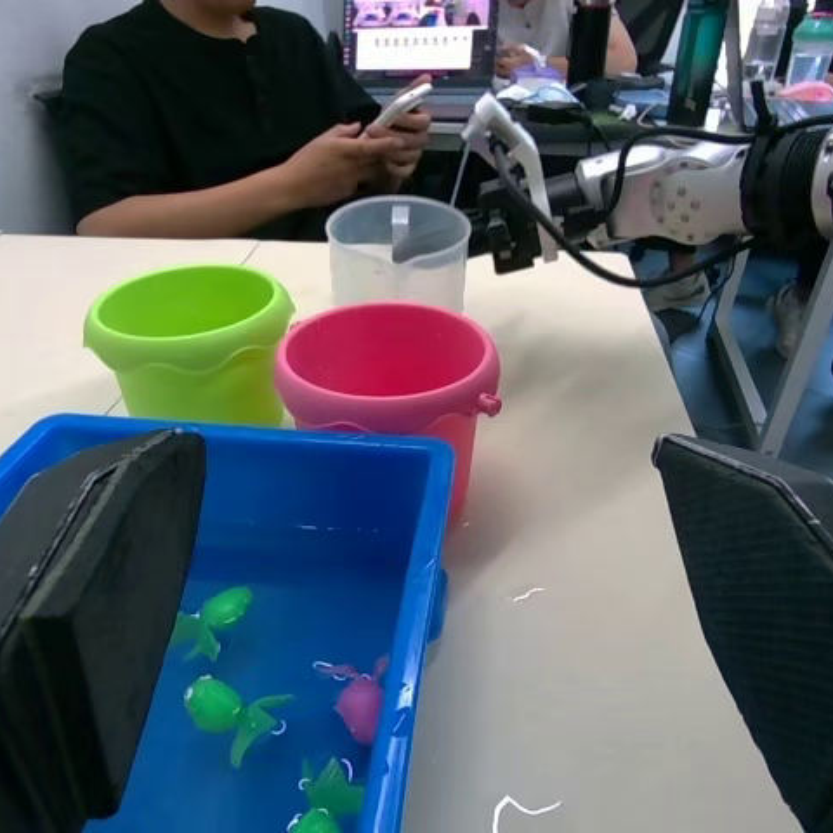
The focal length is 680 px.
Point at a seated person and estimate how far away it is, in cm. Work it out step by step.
Position in the image: (233, 111)
Opposite edges: (58, 117), (429, 123)
Span in the image = sqrt((429 - 58)**2 + (123 - 117)**2) = 371 px
Real span ~ 47.7 cm
Depth = focal length * real span / span in the image = 680 * 47.7 / 371 = 87.4 cm
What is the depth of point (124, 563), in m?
0.068
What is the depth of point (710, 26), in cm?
101.7
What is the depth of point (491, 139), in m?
0.431
